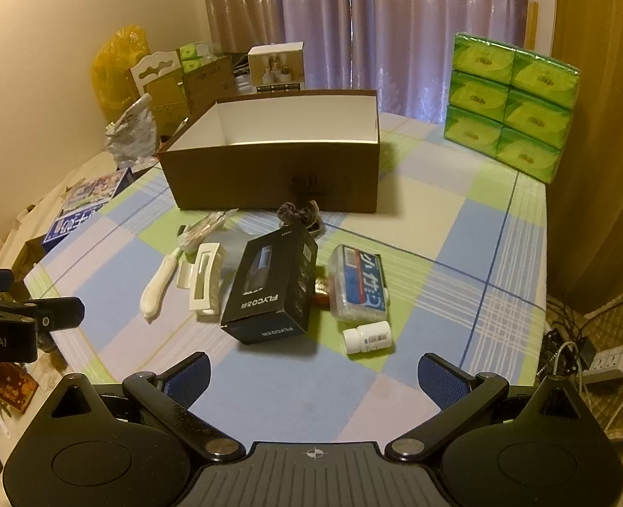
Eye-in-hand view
| the surface at 100,127/the surface at 433,179 closer to camera | The surface at 433,179 |
| the surface at 128,434 camera range | 52 mm |
| the surface at 112,149 distance from viewpoint | 1136 mm |
| more distant of the surface at 468,362 / the surface at 520,399 | The surface at 468,362 |
| distance from the surface at 468,362 to the surface at 250,166 | 381 mm |
